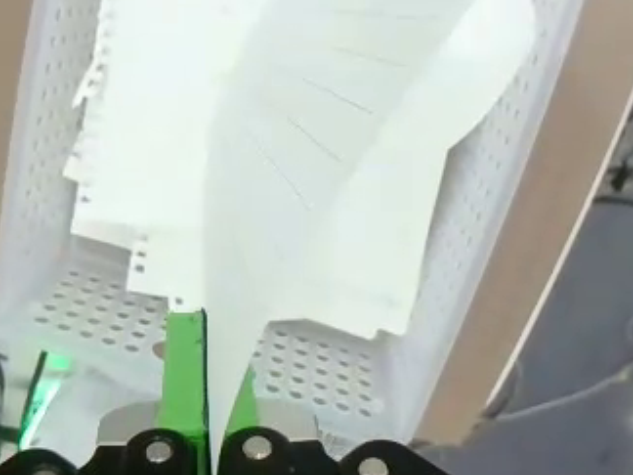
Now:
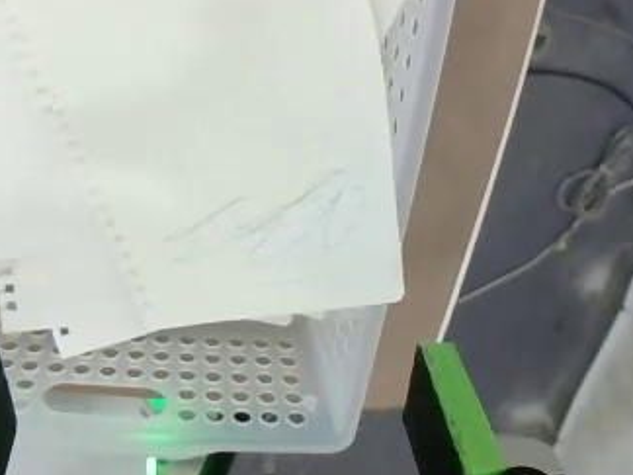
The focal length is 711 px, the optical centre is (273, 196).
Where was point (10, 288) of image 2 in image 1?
[142, 253]
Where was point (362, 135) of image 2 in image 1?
[468, 175]
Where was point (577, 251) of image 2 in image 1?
out of view
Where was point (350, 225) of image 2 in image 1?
[445, 248]
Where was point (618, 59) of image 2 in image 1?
out of view
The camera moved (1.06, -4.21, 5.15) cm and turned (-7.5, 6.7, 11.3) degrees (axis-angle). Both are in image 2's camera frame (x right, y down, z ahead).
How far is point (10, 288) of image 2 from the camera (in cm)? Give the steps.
Match in image 1: (142, 253)
Lens distortion: too large to triangulate
Depth by eye ≈ 30.5 cm
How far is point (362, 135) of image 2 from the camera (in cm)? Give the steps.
Match in image 1: (468, 175)
Lens distortion: small
With the camera's turn undone = (468, 175) rotated by (7.5, -6.7, -11.3) degrees = (367, 53)
Disparity in y = 53 - 135 = -82 px
Pixels from centre = 53 - 196 = -143 px
Depth = (focal length * move down - pixels from centre * move ahead) / disparity = (711 * (-4.21) - (-143) * 5.15) / (-82) = (-2993.31 - (-736.45)) / (-82) = -2256.86 / (-82) = 27.5 cm
